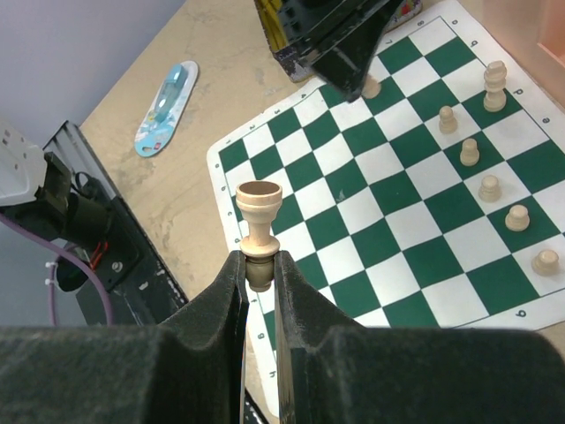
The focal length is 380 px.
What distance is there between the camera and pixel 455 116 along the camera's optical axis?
368mm

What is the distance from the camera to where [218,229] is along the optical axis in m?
0.45

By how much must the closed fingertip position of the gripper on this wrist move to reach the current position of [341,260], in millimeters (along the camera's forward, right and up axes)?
(217, 64, -28)

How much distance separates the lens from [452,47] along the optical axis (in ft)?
1.31

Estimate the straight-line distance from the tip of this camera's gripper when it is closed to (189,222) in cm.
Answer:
34.3

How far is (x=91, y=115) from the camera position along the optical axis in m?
0.68

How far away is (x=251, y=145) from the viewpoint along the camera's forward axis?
1.556 feet

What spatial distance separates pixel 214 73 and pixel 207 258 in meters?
0.28

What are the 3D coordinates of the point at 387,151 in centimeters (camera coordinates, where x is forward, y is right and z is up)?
(38.7, 10.3, 6.0)

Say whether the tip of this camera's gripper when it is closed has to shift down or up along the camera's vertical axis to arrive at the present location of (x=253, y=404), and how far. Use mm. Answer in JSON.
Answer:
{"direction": "down", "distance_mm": 30}

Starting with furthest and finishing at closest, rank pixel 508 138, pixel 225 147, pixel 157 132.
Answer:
1. pixel 157 132
2. pixel 225 147
3. pixel 508 138

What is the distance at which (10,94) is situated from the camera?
2.029 ft

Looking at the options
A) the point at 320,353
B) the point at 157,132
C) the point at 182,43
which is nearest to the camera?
the point at 320,353

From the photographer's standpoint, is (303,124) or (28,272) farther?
(28,272)

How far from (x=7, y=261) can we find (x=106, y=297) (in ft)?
0.94

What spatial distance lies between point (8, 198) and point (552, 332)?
50.5 centimetres

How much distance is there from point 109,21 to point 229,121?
33.2cm

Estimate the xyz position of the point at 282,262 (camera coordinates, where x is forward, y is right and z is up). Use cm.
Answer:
(12.5, 0.0, -1.7)

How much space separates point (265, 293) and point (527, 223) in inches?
11.13

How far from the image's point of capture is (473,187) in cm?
33.8

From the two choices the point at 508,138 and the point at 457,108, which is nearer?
the point at 508,138

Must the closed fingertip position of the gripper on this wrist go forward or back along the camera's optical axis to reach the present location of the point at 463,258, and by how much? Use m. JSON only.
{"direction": "forward", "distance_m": 0.170}

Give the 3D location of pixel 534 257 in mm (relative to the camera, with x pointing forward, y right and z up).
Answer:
(299, 192, -35)

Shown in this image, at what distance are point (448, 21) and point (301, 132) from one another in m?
0.19

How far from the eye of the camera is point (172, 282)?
0.45 meters

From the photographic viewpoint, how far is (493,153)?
34.1 cm

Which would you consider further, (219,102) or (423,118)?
(219,102)
